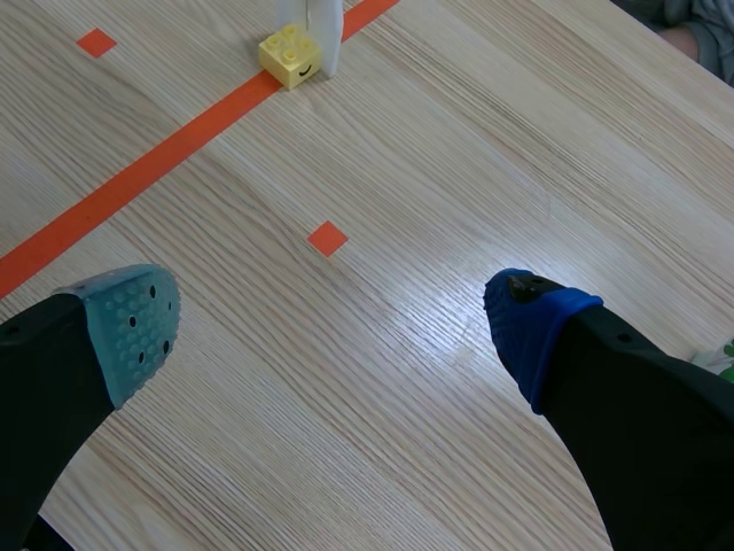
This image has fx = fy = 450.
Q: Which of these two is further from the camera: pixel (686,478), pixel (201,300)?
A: The more distant is pixel (201,300).
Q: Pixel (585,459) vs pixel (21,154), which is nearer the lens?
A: Pixel (585,459) is closer.
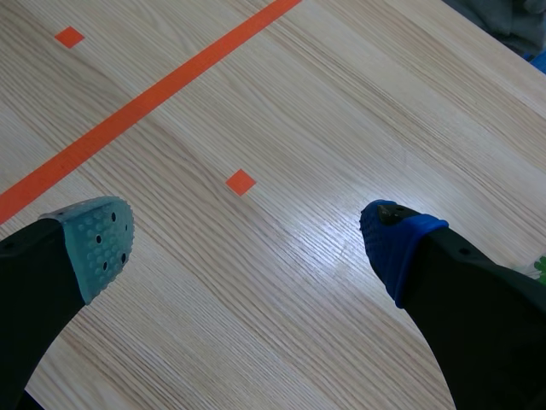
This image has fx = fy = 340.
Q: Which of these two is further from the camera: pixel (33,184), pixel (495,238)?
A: The more distant is pixel (495,238).
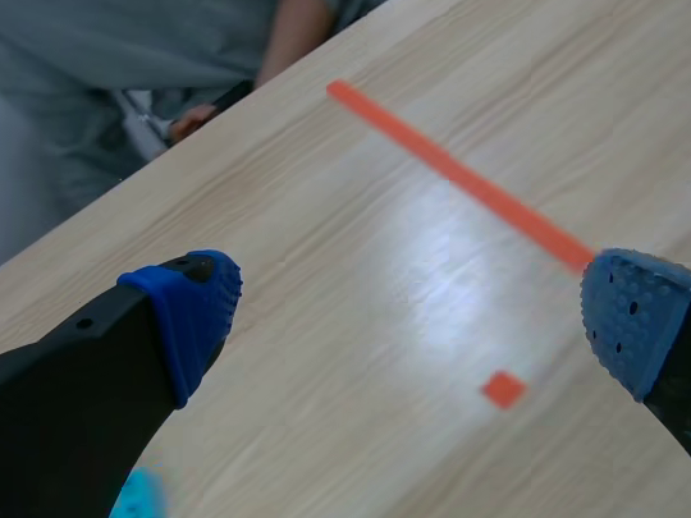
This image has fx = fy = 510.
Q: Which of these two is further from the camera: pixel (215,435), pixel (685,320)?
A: The more distant is pixel (215,435).
